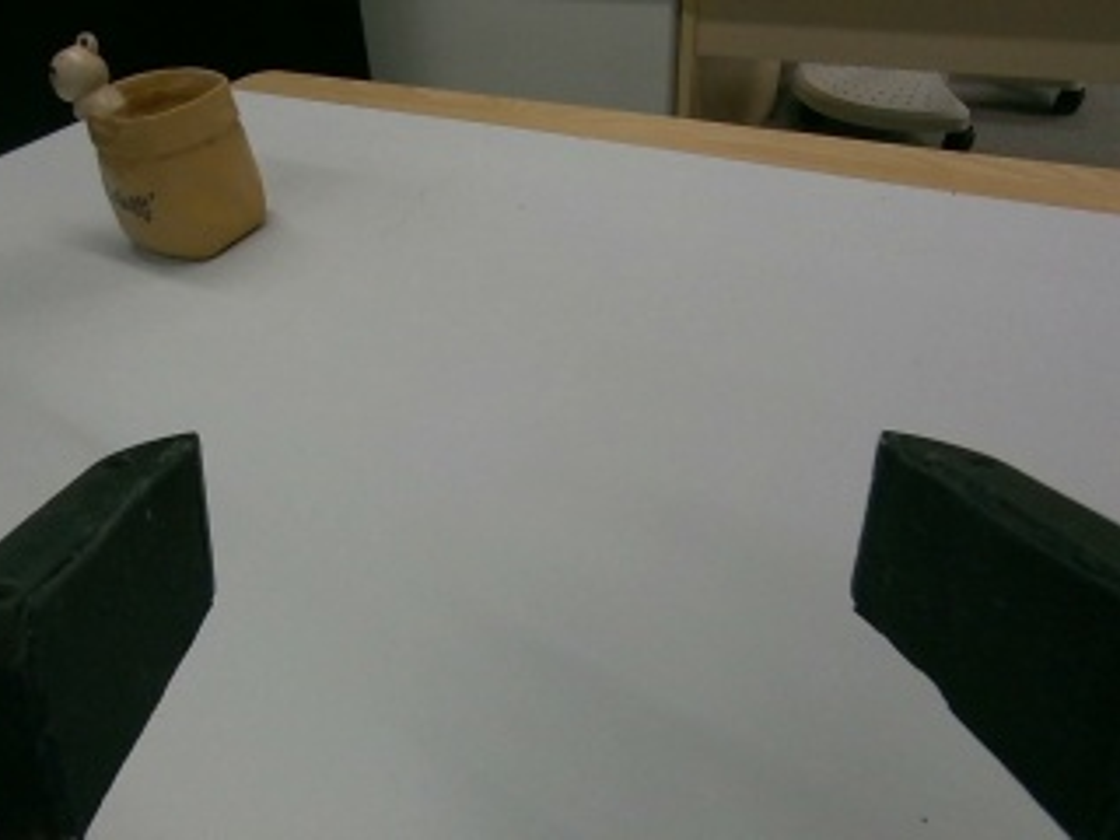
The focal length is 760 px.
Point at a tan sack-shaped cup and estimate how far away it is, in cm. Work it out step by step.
Location: (180, 173)
Endpoints: (100, 167), (233, 105)
Span in the image = √((233 - 100)² + (167 - 105)²) = 147 px
Real span ≈ 7.3 cm
Depth = focal length · real span / span in the image = 760 · 7.3 / 147 = 37.7 cm
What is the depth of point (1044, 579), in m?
0.070
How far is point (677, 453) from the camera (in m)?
0.253
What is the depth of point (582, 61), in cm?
147.4
